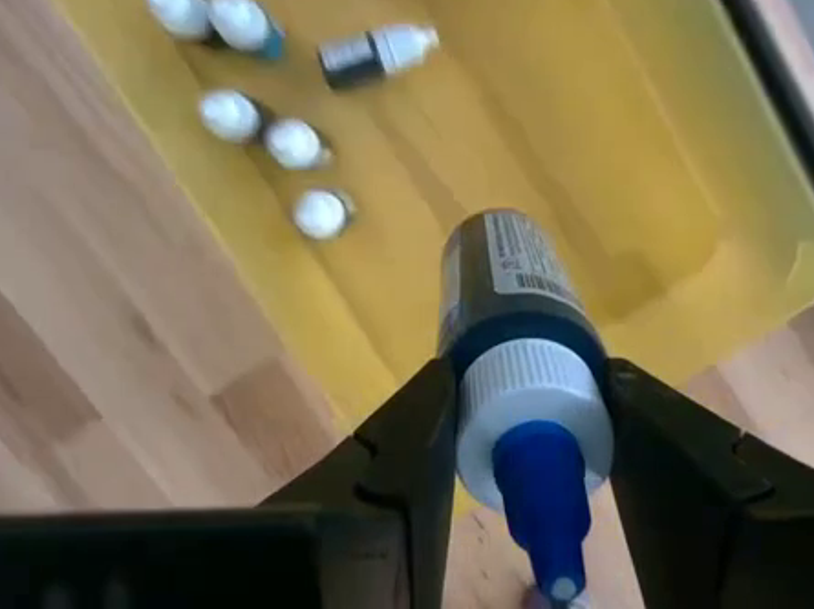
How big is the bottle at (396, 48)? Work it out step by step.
Physical size ≈ 5.0 cm
Edges: (322, 70), (438, 36)
Size in pixels = sqrt((438 - 322)^2 + (70 - 36)^2) = 121 px
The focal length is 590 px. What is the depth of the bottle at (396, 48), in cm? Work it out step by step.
Distance = focal length * physical size / size in pixels = 590 * 5.0 / 121 = 24.4 cm
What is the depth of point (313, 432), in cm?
29.3
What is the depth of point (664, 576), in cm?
7.5
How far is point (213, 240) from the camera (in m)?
0.272
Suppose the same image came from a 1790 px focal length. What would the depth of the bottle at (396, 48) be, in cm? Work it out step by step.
Distance = focal length * physical size / size in pixels = 1790 * 5.0 / 121 = 74.0 cm
